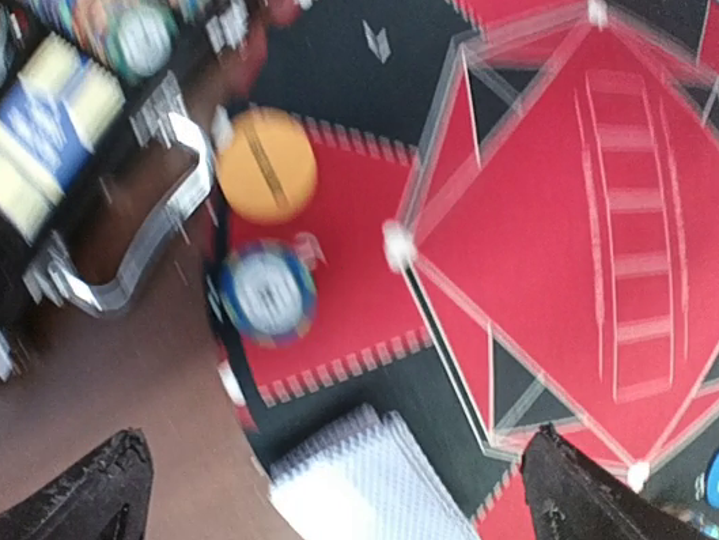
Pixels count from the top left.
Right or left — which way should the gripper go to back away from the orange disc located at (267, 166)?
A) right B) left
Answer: A) right
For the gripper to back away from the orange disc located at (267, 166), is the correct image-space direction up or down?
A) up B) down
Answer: B) down
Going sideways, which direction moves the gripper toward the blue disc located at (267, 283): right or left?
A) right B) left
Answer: B) left
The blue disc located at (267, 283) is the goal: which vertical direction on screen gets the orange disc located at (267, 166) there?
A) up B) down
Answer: B) down
